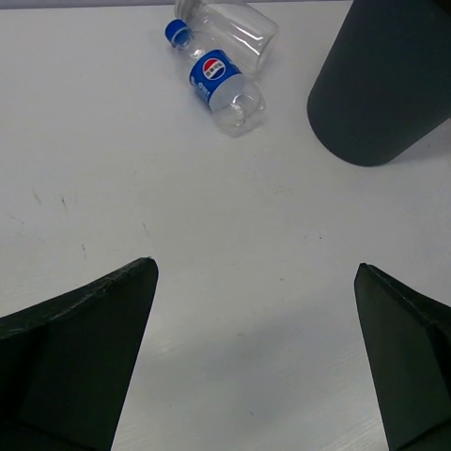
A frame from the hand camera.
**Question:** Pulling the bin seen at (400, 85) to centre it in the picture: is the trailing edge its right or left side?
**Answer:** right

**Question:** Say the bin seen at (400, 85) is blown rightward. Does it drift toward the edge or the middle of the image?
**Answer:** the edge

